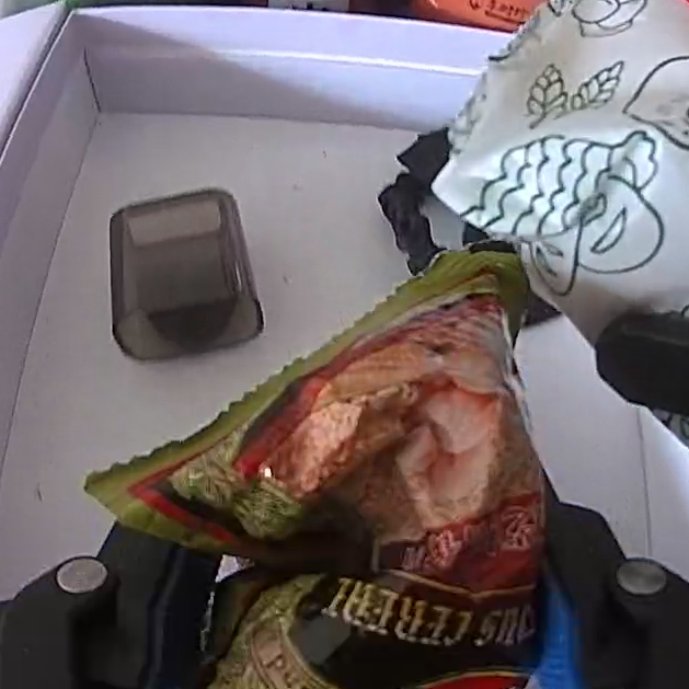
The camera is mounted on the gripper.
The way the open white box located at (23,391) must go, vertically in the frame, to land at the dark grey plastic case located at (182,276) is up.
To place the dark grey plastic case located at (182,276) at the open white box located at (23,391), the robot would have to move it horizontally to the left in the image.
